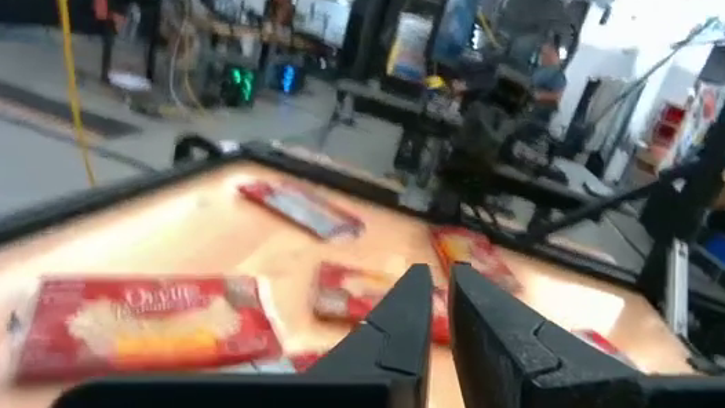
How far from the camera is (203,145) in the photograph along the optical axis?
27.94 inches

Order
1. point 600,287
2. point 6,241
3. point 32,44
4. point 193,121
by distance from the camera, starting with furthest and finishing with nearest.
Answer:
point 32,44, point 193,121, point 600,287, point 6,241

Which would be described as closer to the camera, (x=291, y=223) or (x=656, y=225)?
(x=291, y=223)

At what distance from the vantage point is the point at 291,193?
0.671 metres

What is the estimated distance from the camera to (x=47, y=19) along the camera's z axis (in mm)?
4970

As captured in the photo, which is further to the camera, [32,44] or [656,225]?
[32,44]

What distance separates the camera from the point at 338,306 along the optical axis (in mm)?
418

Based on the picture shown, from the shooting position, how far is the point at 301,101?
19.251 feet

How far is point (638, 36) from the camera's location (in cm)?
424.9

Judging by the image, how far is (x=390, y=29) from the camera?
1.339 metres

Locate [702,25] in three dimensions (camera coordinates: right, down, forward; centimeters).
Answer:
(328.3, -172.8, 404.4)

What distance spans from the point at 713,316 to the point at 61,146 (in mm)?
3195

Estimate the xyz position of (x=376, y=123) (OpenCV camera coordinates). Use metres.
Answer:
(0.039, -0.203, 1.132)

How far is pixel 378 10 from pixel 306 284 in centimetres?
86.4

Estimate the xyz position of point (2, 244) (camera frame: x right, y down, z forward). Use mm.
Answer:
(-299, 34, 393)

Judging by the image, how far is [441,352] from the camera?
413 mm

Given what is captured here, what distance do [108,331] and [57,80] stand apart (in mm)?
4517

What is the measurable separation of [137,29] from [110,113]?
46.30 inches

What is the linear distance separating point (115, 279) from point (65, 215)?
0.433 ft

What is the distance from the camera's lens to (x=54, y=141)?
284.0 centimetres

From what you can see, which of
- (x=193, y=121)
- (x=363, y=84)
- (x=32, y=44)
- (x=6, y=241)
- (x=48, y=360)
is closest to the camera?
(x=48, y=360)

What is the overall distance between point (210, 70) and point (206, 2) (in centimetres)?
68.8

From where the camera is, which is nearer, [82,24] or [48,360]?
[48,360]
